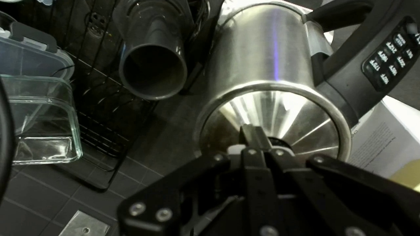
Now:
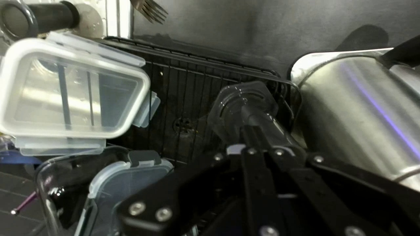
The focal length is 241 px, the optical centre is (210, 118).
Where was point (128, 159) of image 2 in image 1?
[9, 27]
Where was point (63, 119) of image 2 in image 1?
out of view
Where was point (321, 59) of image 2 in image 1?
[254, 1]
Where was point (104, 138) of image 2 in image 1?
out of view
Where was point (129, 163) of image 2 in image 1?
[8, 32]
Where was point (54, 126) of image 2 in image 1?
out of view
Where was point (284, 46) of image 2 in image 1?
out of view
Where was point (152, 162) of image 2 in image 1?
[44, 46]
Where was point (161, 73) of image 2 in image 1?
out of view
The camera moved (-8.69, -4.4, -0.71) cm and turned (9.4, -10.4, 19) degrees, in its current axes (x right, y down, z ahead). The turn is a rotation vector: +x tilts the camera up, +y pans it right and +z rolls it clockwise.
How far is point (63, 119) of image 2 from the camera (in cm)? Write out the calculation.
In image 1: out of view, so can't triangulate
Depth by eye: about 34.7 cm
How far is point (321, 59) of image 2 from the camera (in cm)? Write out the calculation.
In image 1: (254, 1)
Lens distortion: small
Without the rotation = (254, 1) rotated by (-9.4, 10.4, -19) degrees = (262, 28)
Disparity in x = 262 - 321 = -59 px
Pixels from centre = 262 - 210 = 52 px
Depth = (focal length * move right - pixels from centre * move ahead) / disparity = (241 * (-8.69) - 52 * (-0.71)) / (-59) = (-2094.29 - (-36.92)) / (-59) = -2057.37 / (-59) = 34.9 cm
